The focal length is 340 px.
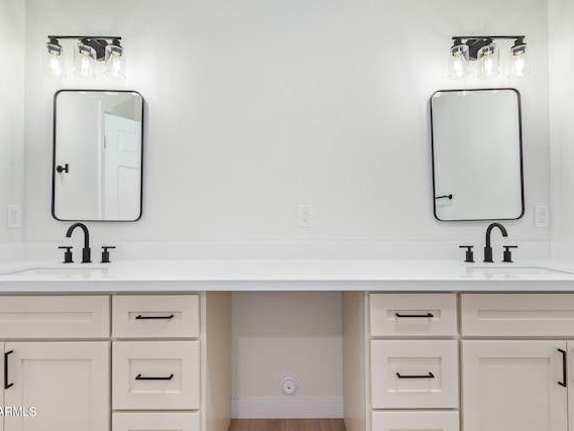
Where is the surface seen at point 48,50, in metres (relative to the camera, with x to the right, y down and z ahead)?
(-1.23, -0.85, 1.78)

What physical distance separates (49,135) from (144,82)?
1.95 ft

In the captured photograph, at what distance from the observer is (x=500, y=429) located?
1185mm

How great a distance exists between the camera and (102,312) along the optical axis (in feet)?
3.95

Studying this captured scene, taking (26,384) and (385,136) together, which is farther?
(385,136)

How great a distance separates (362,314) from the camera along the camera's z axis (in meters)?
1.27

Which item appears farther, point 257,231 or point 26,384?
point 257,231

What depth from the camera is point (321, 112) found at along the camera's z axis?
1.88 meters

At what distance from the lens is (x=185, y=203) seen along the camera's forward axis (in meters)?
1.87

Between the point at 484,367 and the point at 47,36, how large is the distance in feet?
8.49

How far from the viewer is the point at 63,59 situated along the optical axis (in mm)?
1882

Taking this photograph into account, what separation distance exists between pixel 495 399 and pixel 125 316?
4.33 feet

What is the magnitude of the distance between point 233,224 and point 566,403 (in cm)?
154

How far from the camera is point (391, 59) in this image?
1881mm

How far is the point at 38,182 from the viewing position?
6.14 feet

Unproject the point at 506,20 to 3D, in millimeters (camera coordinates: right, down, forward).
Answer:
(1204, -1065, 1883)

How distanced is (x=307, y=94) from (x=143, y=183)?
1011 mm

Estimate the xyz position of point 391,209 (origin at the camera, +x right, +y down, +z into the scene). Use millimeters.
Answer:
(569, -33, 1867)

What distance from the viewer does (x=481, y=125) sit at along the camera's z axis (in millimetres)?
1842

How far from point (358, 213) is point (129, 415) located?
1.35 meters
